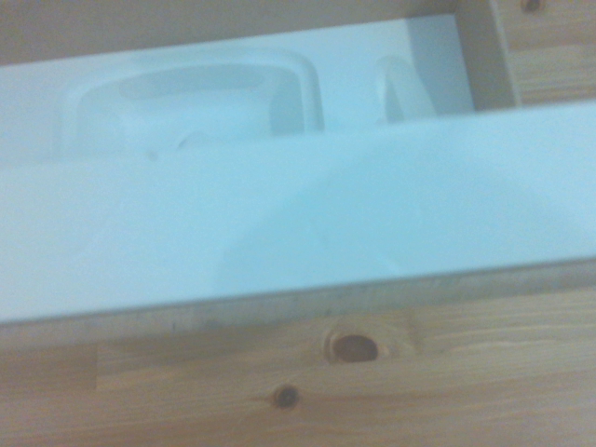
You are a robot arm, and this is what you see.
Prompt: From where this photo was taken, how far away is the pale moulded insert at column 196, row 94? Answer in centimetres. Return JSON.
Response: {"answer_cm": 44.8}

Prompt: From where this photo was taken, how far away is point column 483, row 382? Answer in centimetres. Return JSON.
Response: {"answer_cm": 39.5}

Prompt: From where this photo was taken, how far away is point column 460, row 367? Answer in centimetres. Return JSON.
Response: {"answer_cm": 39.9}

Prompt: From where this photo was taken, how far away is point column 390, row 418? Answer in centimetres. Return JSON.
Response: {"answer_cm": 38.9}

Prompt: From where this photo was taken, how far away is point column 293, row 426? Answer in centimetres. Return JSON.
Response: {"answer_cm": 39.0}

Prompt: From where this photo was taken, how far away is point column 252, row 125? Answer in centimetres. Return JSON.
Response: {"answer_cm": 44.3}

